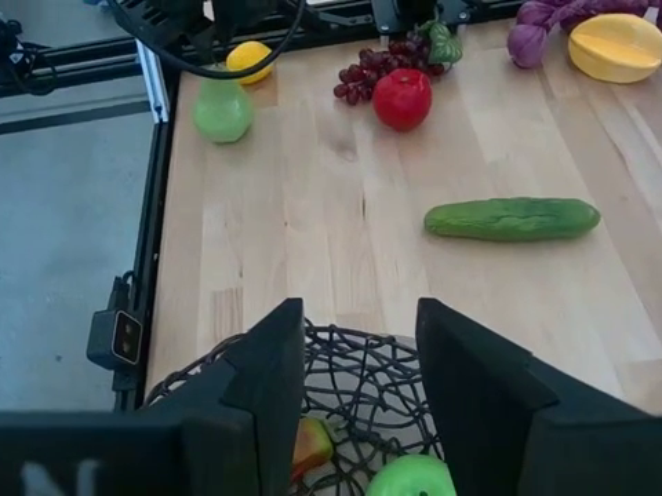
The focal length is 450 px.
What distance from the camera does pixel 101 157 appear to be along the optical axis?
66.73 inches

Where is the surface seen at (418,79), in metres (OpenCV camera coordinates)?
(0.100, -0.194, 0.514)

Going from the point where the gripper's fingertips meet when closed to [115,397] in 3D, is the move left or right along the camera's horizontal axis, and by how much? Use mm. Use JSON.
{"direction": "left", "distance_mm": 211}

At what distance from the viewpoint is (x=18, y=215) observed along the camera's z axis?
1.59 m

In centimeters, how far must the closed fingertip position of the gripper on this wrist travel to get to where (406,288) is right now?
34.9

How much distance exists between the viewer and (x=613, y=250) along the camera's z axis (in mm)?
452

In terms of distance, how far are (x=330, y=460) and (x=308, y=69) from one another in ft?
1.62

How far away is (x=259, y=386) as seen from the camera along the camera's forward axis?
6.6cm

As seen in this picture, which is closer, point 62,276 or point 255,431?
point 255,431

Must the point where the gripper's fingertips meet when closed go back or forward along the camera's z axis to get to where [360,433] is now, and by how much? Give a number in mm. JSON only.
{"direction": "forward", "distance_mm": 272}

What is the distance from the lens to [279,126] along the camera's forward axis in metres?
0.57

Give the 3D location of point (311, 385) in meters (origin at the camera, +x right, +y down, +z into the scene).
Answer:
(-0.018, 0.117, 0.382)

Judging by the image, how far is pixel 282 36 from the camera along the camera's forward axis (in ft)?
2.09

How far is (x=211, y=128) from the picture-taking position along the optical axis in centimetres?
53.5

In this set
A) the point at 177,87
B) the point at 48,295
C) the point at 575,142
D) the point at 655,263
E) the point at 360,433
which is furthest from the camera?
the point at 48,295

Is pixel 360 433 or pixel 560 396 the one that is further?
pixel 360 433

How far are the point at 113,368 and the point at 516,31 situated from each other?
23.56 inches

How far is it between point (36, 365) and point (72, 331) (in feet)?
0.45

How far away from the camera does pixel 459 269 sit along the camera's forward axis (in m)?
0.46

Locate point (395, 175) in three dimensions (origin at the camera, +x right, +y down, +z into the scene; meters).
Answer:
(0.073, -0.084, 0.519)

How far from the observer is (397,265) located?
0.46 meters

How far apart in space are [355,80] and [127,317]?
38.8 centimetres

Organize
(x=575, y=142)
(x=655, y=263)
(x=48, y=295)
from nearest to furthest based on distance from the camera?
1. (x=655, y=263)
2. (x=575, y=142)
3. (x=48, y=295)

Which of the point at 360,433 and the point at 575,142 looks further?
the point at 575,142

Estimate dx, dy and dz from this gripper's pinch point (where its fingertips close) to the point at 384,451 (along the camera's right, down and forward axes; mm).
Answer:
(39, 153, 268)

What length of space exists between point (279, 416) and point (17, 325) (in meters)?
1.65

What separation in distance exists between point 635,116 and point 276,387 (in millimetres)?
607
